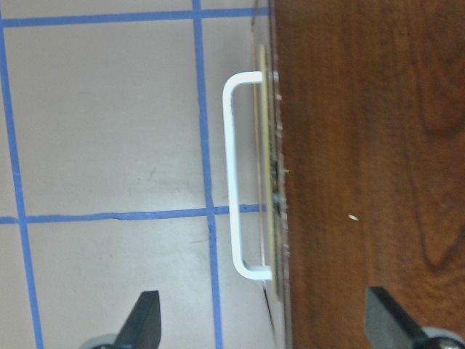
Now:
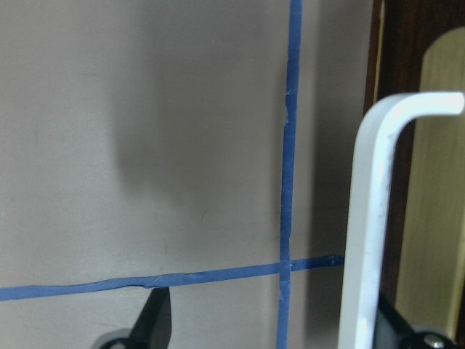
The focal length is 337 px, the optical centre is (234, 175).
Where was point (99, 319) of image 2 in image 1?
[94, 238]
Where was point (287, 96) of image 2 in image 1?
[198, 97]
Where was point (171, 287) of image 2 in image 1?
[136, 220]
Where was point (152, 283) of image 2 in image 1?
[124, 217]
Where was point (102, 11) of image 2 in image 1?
[90, 59]
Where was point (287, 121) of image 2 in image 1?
[202, 113]
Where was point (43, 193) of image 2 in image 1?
[62, 160]
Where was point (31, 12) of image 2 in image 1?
[55, 63]
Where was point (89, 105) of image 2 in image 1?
[84, 110]
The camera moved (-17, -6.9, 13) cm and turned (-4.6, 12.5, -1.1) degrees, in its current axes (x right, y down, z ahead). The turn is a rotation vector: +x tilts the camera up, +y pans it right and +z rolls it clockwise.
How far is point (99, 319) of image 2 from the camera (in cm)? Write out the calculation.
In image 1: (94, 238)
Lens distortion: small
Without the rotation = (94, 238) rotated by (4.6, -12.5, 1.1) degrees = (-1, 213)
Parallax in y = 213 - 319 = -106 px
Pixels from centre = 213 - 175 = 38 px
Depth = (focal length * move down - pixels from centre * move ahead) / parallax = (337 * (-6.9) - 38 * 13) / (-106) = (-2325.3 - 494) / (-106) = -2819.3 / (-106) = 26.6 cm
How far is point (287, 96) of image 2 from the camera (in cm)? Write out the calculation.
In image 1: (198, 97)
Lens distortion: small
Without the rotation = (198, 97) rotated by (4.6, -12.5, 1.1) degrees = (121, 62)
Parallax in x = 121 - 287 = -166 px
Pixels from centre = 121 - 234 = -113 px
Depth = (focal length * move right - pixels from centre * move ahead) / parallax = (337 * (-17) - (-113) * 13) / (-166) = (-5729 - (-1469)) / (-166) = -4260 / (-166) = 25.7 cm
